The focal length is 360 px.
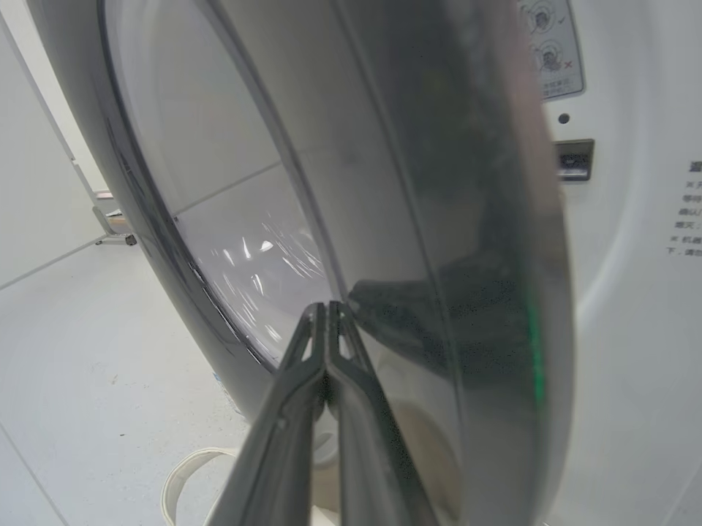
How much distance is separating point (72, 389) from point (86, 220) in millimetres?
1471

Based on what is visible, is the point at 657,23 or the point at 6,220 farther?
the point at 6,220

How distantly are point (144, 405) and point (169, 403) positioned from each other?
0.233 feet

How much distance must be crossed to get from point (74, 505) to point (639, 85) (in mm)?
964

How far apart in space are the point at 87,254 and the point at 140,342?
1.33m

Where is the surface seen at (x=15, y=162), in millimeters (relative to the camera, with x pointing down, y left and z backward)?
(-522, 1736, -1705)

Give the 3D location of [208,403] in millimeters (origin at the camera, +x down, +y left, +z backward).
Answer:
(324, 327, -805)

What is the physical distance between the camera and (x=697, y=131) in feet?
0.51

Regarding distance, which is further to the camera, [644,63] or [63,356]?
[63,356]

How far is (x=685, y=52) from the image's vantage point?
143 mm

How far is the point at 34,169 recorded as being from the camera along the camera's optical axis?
1.78 meters

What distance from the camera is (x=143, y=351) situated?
3.424 ft

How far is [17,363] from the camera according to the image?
111.3 centimetres

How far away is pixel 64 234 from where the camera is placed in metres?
1.93

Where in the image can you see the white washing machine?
[665, 329]

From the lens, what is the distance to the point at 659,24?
142 millimetres

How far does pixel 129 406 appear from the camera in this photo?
0.84m

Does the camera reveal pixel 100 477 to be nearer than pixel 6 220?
Yes
